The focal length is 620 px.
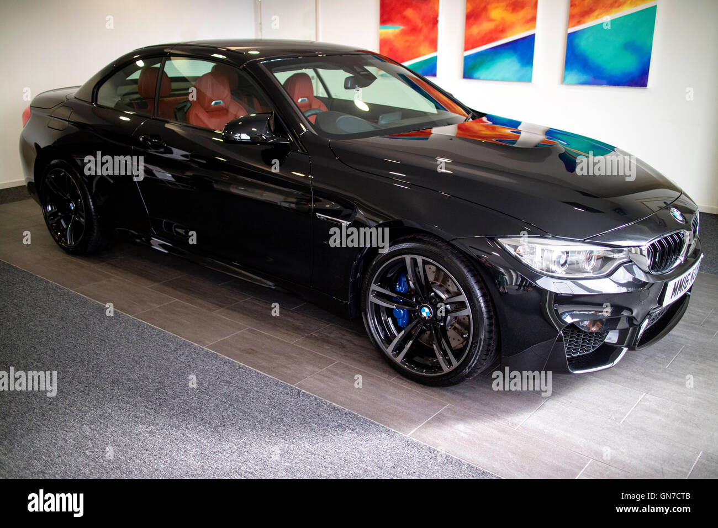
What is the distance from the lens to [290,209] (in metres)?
2.75

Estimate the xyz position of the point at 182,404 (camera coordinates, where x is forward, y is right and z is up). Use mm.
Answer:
(2518, -713, -568)

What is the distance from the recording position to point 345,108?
3.06 meters

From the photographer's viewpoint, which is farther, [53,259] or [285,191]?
[53,259]

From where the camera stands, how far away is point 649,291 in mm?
2303

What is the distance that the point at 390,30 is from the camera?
6883mm

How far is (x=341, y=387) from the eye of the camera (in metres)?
2.64

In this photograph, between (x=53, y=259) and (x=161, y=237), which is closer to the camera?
(x=161, y=237)

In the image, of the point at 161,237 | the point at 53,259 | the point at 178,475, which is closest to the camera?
the point at 178,475

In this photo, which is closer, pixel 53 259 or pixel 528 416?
pixel 528 416

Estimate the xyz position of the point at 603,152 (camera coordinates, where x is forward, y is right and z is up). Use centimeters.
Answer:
(288, 113, 51)

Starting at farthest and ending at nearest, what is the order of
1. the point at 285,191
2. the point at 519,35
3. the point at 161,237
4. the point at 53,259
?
1. the point at 519,35
2. the point at 53,259
3. the point at 161,237
4. the point at 285,191

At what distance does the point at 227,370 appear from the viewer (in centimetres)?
277

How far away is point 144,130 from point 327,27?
4.67m

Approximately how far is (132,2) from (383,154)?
5.31 m

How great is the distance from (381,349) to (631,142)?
387 centimetres

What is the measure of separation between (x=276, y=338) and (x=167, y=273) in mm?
1176

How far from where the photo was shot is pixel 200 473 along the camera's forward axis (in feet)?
6.96

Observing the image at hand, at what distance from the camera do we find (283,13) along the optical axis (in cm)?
778

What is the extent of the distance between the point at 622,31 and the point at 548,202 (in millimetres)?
3823

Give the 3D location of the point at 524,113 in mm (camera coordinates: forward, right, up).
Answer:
(6105, 1621, 1475)

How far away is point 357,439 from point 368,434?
5 centimetres
